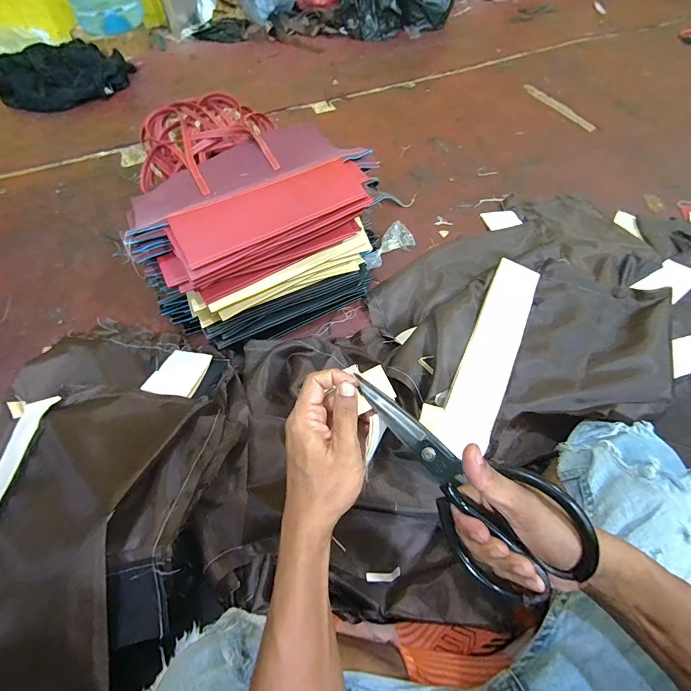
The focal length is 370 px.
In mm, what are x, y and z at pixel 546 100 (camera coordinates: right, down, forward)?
(751, -914, 1372)

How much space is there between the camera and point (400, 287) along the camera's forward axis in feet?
2.555

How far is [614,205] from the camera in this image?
1.001 metres

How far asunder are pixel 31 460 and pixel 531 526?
0.640 metres

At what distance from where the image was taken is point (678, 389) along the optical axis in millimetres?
575

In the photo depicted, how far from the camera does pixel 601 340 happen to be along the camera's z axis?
0.642m

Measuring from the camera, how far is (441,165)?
1.111 m

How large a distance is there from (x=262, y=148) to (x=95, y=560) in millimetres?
738

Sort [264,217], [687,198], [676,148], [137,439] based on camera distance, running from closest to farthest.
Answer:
1. [137,439]
2. [264,217]
3. [687,198]
4. [676,148]

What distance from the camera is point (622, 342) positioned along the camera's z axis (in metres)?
0.635

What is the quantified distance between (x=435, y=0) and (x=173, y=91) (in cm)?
134.1

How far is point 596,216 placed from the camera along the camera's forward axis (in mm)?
934

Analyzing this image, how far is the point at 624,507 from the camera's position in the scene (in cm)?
37.6

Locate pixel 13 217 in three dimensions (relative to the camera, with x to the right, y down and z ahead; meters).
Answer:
(-0.893, -0.345, 0.990)

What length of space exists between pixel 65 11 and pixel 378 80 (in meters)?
1.707

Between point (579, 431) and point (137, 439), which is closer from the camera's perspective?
point (579, 431)

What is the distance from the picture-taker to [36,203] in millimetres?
1019

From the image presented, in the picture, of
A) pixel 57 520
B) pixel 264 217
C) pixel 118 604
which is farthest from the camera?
pixel 264 217

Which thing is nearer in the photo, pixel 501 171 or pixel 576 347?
pixel 576 347

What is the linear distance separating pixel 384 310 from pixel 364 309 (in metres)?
0.043

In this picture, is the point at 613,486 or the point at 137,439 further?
the point at 137,439

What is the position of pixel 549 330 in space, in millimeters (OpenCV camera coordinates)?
(361, -26, 650)

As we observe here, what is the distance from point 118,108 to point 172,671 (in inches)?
68.39
